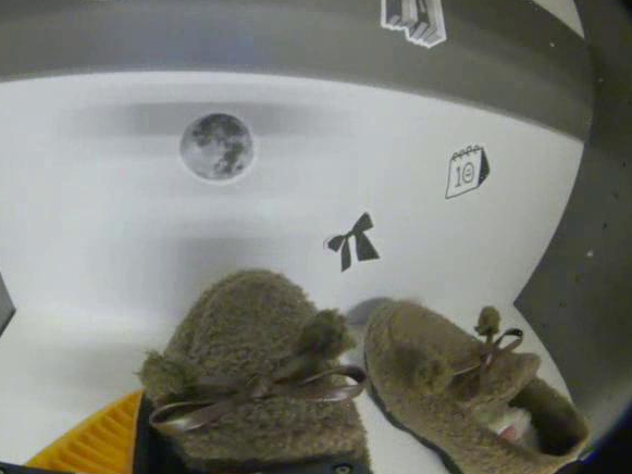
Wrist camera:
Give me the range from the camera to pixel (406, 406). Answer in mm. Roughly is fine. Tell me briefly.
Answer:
It's about 184 millimetres away.
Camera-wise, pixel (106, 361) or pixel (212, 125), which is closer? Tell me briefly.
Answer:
It's pixel (212, 125).
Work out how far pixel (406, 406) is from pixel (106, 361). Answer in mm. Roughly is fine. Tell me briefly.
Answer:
Around 197 millimetres.
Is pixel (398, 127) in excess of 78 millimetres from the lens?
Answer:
yes
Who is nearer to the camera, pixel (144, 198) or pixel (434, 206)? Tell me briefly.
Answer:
Pixel (144, 198) is nearer the lens.
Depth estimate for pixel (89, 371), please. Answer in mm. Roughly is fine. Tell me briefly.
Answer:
Its depth is about 176 millimetres.
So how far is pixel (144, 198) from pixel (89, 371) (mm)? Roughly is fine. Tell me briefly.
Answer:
~137 millimetres
